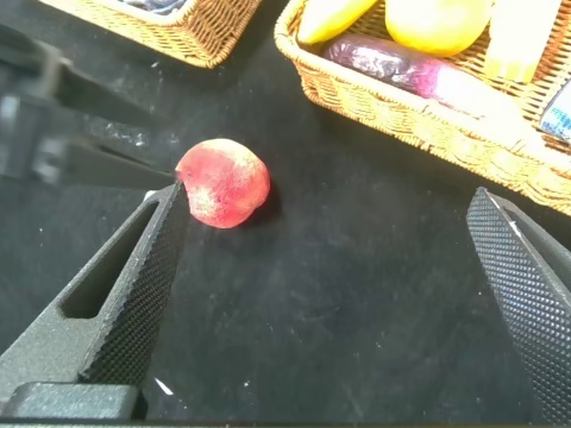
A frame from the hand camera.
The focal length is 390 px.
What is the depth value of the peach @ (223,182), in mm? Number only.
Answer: 278
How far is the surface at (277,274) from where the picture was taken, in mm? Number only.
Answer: 308
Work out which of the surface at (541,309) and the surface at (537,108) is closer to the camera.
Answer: surface at (541,309)
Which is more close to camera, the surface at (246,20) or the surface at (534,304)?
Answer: surface at (534,304)
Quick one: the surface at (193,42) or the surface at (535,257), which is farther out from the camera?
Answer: surface at (193,42)
